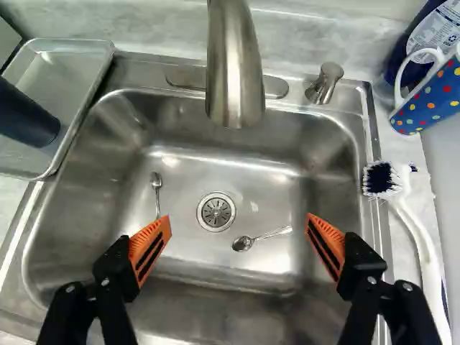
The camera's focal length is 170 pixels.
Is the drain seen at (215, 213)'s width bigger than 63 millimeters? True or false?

True

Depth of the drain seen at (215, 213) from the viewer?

509 millimeters

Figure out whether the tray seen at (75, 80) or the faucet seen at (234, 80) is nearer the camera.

The faucet

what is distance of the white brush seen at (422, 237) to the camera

256 millimeters

